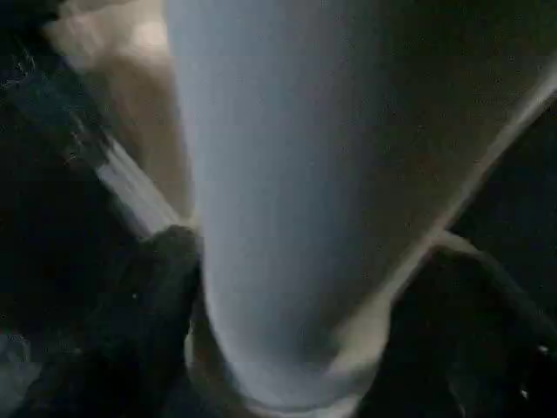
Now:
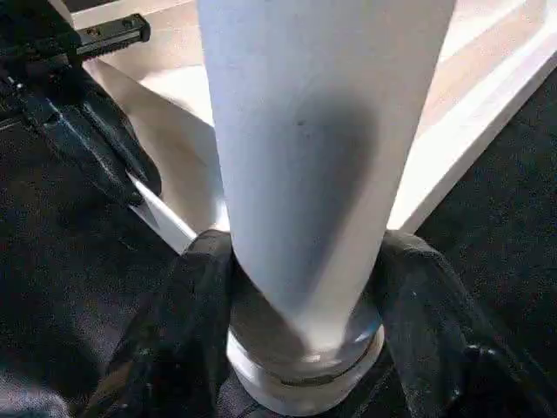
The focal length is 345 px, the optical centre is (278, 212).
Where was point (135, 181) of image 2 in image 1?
moved
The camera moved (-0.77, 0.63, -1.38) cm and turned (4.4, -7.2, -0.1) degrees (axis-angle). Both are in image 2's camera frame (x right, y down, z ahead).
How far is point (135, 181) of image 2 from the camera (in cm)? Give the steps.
In image 1: it moved, so can't triangulate
Depth by eye ≈ 17.5 cm
